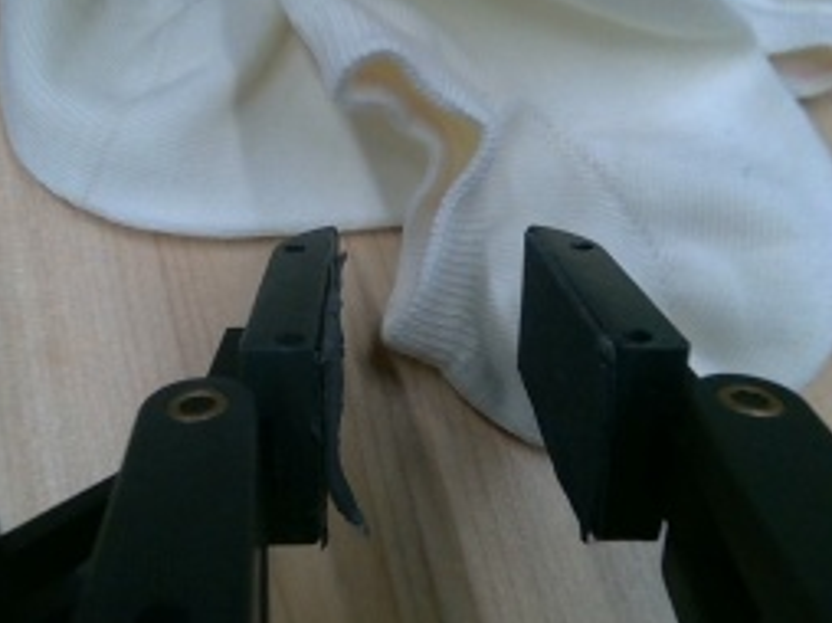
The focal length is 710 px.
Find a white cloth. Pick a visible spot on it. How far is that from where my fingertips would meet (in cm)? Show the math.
Where the fingertips would meet: at (431, 290), depth ≈ 11.2 cm
White cloth: at (522, 80), depth ≈ 10.6 cm
Forward = object depth - fingertip depth = 10.6 - 11.2 = -0.6 cm
Right of the fingertips ≈ 1.3 cm
Down from the fingertips ≈ -3.2 cm
Distance = sqrt(forward^2 + right^2 + down^2) = sqrt((-0.6)^2 + 1.3^2 + (-3.2)^2) = 3.5 cm
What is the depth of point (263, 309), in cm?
7.5
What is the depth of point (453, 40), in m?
0.109
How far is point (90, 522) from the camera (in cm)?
6.1
